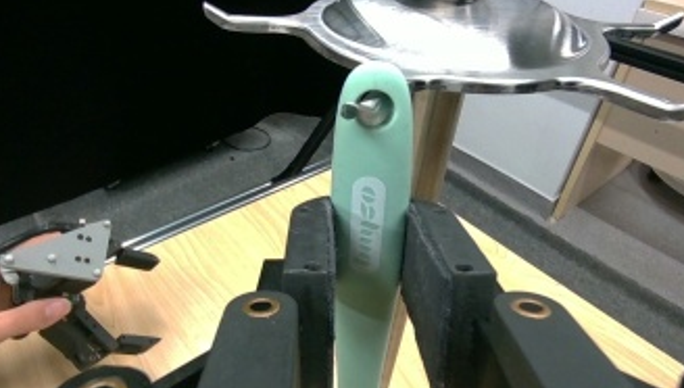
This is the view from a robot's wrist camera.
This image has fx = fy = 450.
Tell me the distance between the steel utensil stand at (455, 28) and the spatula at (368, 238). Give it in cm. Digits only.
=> 5.9
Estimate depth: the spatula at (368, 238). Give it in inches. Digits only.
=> 4.0
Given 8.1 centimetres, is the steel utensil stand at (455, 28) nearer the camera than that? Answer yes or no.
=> no
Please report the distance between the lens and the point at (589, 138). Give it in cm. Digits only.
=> 141.1
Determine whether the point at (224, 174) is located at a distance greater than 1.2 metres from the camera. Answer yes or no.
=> yes
